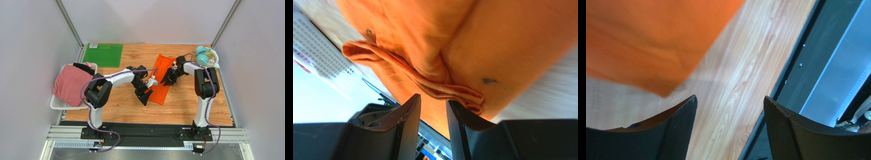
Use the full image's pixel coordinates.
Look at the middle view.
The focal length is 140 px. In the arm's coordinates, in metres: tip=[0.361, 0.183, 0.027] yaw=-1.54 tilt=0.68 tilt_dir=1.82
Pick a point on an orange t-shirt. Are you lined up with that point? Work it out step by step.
Orange t-shirt: at (510, 43)
Spot straight below the gripper: (441, 86)
Gap right in the picture ≈ 0.039 m
Gap up in the picture ≈ 0.086 m
Picture right, in the arm's axes = (cos(yaw), sin(yaw)) = (cos(-1.54), sin(-1.54)) = (0.031, -1.000)
Picture up, in the arm's axes = (-sin(yaw), cos(yaw)) = (1.000, 0.031)
Move = gap right · picture right + gap up · picture up = 0.039 · (0.031, -1.000) + 0.086 · (1.000, 0.031) = (0.087, -0.036) m
New position = tip + move = (0.361, 0.183) + (0.087, -0.036) = (0.448, 0.147) m
Length of the move = √(0.087² + (-0.036)²) = 0.094 m
Lined up (within 0.02 m)? 0.094 ≥ 0.02, so no
